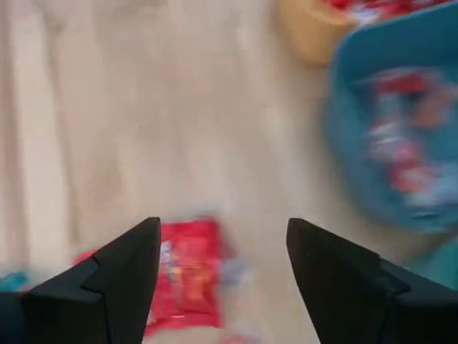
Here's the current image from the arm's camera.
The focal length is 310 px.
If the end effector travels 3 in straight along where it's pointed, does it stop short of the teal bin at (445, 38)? Yes.
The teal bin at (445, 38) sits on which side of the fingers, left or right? Right.
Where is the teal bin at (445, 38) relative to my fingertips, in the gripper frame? 7.3 in right; 2.8 in up; 6.5 in forward.
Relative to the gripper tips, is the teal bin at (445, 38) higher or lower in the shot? Higher.
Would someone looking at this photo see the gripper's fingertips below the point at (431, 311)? No.
